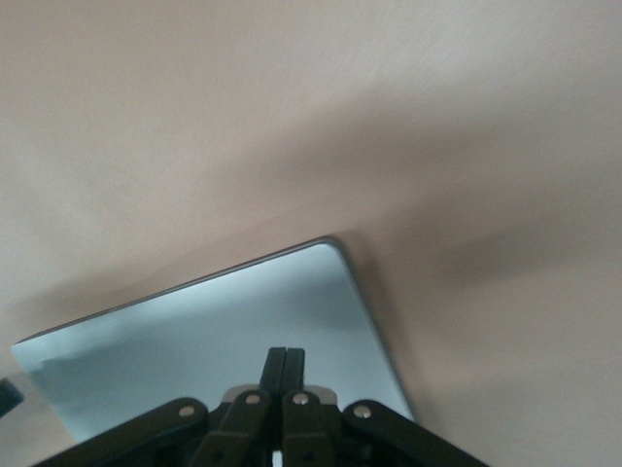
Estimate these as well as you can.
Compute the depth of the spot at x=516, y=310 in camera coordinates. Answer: 205 millimetres
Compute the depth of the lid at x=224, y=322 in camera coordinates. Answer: 249 millimetres
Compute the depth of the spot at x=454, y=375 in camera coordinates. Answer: 228 millimetres
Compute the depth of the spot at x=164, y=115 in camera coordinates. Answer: 216 millimetres
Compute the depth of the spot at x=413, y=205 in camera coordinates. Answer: 200 millimetres
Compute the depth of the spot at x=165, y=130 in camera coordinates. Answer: 220 millimetres
